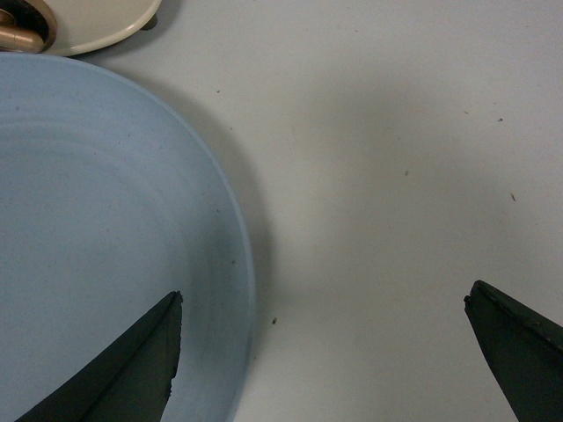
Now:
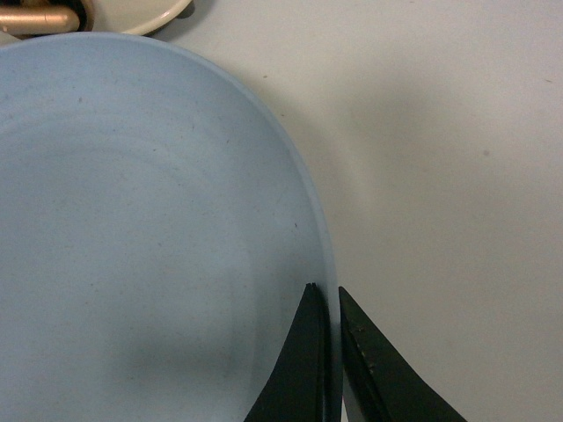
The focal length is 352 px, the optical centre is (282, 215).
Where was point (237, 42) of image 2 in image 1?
[196, 57]
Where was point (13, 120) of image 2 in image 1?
out of view
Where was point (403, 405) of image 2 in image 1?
on the gripper
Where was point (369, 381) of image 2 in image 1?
on the gripper
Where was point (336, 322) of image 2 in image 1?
on the gripper
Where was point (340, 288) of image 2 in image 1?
on the gripper
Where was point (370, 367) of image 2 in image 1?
on the gripper
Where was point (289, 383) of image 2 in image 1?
on the gripper
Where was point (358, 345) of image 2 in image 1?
on the gripper
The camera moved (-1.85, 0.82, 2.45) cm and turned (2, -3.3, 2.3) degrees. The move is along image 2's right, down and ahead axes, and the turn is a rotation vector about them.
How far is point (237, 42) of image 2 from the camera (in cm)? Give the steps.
Match in image 1: (196, 57)
Lens distortion: small
With the camera's turn undone = (196, 57) rotated by (-2, 3.3, -2.3) degrees = (212, 76)
Parallax in y = 76 - 42 = 34 px
Pixels from centre = 76 - 215 = -139 px
Depth = (focal length * move down - pixels from centre * move ahead) / parallax = (352 * 0.82 - (-139) * 2.45) / 34 = (288.64 - (-340.55)) / 34 = 629.19 / 34 = 18.5 cm
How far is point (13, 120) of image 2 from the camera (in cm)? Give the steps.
Match in image 1: out of view, so can't triangulate
Depth by eye ≈ 14.9 cm
